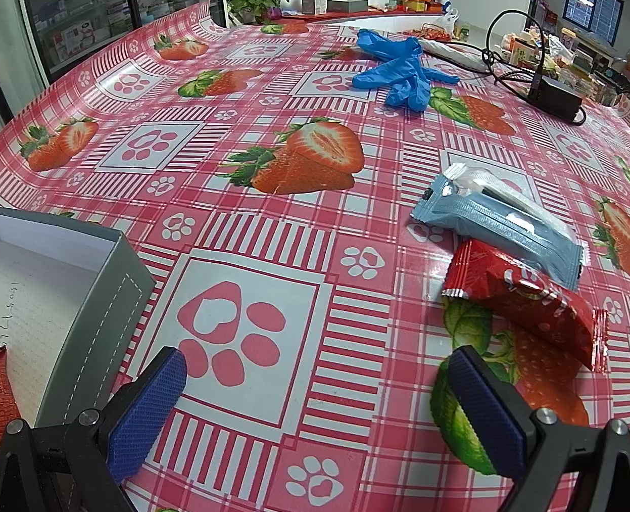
nearer to lens (the grey box at x=117, y=291 / the black power adapter at x=556, y=97)	The grey box
the potted plant at x=255, y=1 depth from viewpoint	52.4 in
viewer distance to the red-and-white checked oilcloth at x=243, y=199	6.3 in
nearer of the blue snack packet at x=500, y=231 and the red snack packet at x=531, y=306	The red snack packet
nearer of the spot at pixel x=375, y=280 and the spot at pixel x=471, y=348	The spot at pixel x=471, y=348
the spot at pixel x=402, y=75 z-depth	9.6 in
